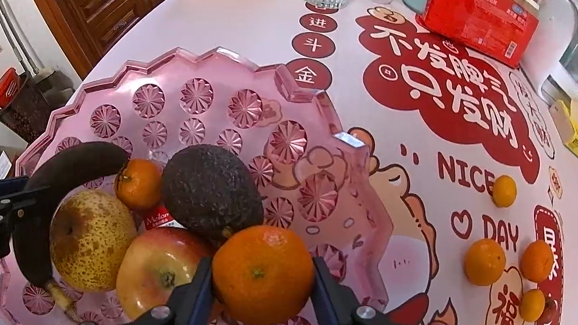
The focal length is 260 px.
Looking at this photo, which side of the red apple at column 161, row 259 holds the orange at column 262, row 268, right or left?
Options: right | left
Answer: right
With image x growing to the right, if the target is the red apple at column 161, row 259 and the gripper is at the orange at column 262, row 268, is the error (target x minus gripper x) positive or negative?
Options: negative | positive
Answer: negative
